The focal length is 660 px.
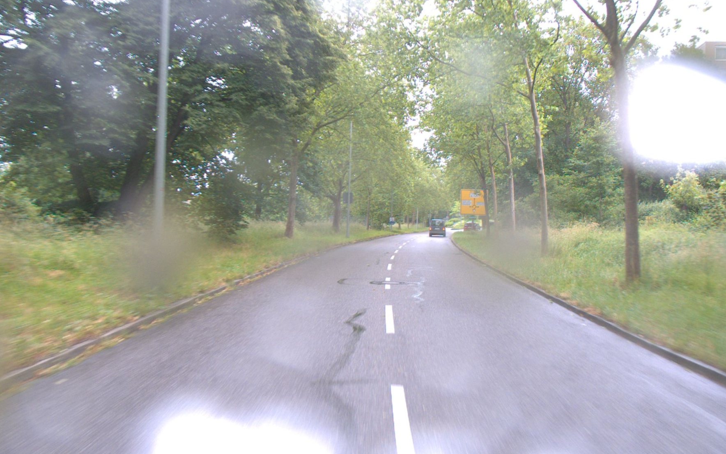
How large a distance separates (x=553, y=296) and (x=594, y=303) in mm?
2284

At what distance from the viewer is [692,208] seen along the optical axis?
3270 cm

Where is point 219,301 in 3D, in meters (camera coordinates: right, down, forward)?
(-2.57, 1.28, 11.91)

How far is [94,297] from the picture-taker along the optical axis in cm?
928

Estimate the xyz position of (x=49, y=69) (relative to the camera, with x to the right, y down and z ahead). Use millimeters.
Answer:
(-9742, -4663, 20510)

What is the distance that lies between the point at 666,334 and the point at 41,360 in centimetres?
776

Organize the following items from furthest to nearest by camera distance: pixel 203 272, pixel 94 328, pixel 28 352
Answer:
pixel 203 272 > pixel 94 328 > pixel 28 352

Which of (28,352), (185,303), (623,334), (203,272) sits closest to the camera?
(28,352)

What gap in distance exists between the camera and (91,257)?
48.8 feet

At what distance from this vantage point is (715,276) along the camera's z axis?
13729 millimetres

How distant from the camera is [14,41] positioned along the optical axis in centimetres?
2036

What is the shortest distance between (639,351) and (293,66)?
67.6 feet

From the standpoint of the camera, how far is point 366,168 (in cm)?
7125

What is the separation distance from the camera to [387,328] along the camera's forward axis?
915 cm

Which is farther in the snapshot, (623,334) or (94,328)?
(623,334)

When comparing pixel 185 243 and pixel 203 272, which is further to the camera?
pixel 185 243

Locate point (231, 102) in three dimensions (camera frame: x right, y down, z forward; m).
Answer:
(-5.02, -4.53, 25.18)

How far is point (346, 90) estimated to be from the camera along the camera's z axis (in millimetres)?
32718

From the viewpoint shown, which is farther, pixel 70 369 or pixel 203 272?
pixel 203 272

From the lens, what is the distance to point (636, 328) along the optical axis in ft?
32.2

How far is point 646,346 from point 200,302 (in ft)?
24.0

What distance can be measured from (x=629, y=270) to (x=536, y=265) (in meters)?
4.87

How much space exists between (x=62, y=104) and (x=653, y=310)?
56.6ft
